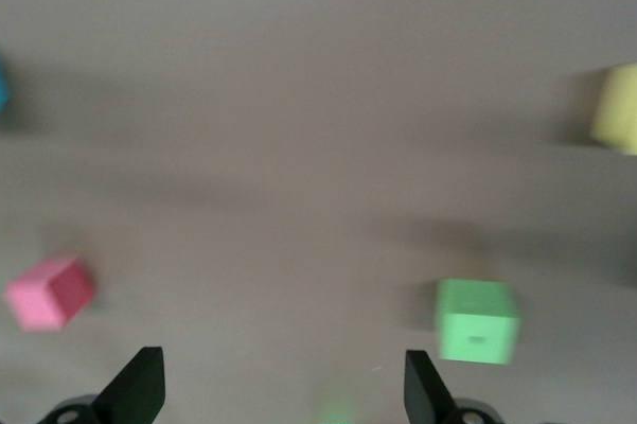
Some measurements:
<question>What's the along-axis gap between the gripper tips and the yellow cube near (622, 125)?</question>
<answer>Close to 18.6 centimeters.</answer>
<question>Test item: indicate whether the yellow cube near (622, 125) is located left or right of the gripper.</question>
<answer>Looks like right.</answer>
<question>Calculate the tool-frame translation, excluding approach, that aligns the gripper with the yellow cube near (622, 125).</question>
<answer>Move 26.9 centimeters to the right and 10.9 centimeters up.</answer>
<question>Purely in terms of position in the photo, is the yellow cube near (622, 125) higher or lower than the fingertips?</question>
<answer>The yellow cube near (622, 125) is higher in the photo.</answer>
